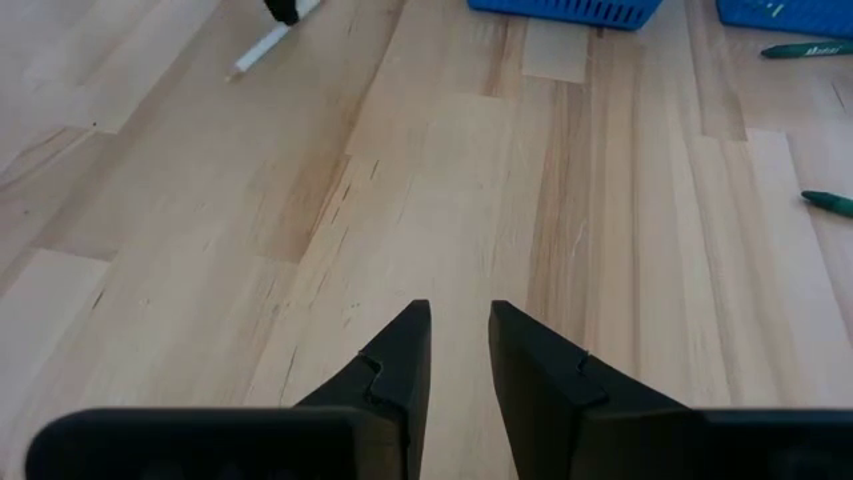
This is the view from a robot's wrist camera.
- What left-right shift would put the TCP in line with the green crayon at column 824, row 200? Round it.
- right: 20cm
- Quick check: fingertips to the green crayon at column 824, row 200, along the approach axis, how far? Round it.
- about 13cm
